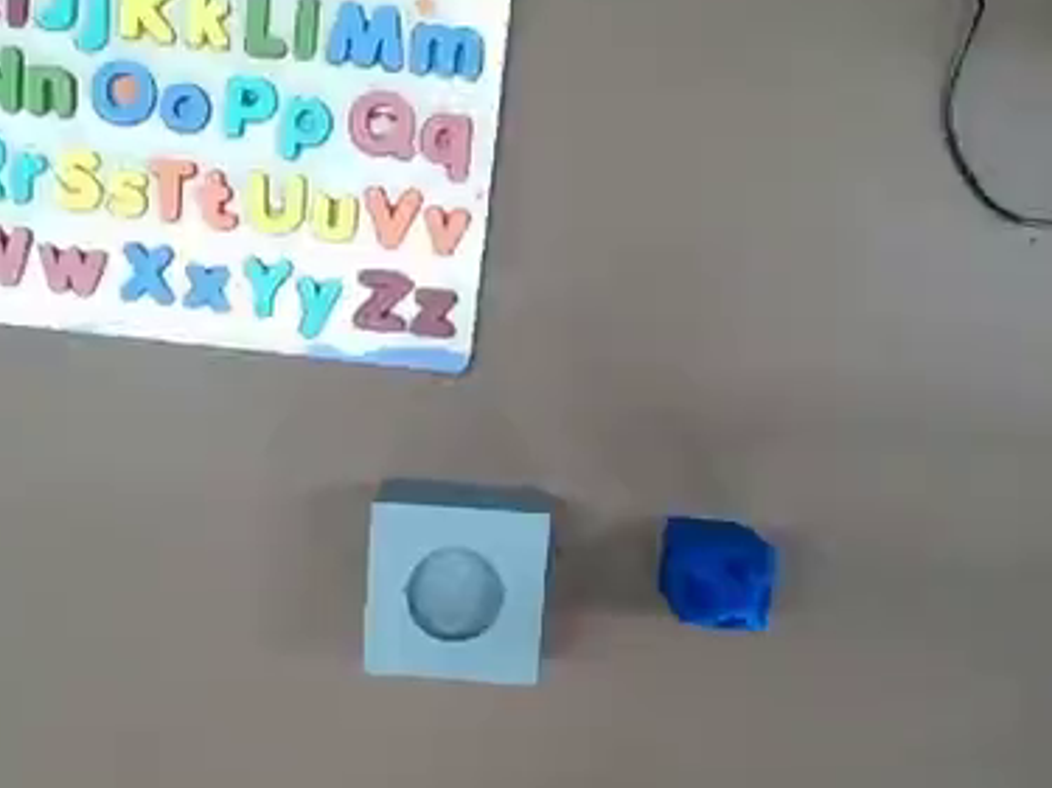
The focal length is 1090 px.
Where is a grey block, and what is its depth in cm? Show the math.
Location: (458, 581)
Edges: (370, 575), (546, 588)
Apparent span = sqrt((546 - 370)**2 + (588 - 575)**2) = 176 px
Real span ~ 8.9 cm
Distance = focal length * real span / apparent span = 1090 * 8.9 / 176 = 55.1 cm
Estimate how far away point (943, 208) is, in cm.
59.5
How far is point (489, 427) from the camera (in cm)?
61.5
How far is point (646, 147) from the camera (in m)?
0.588
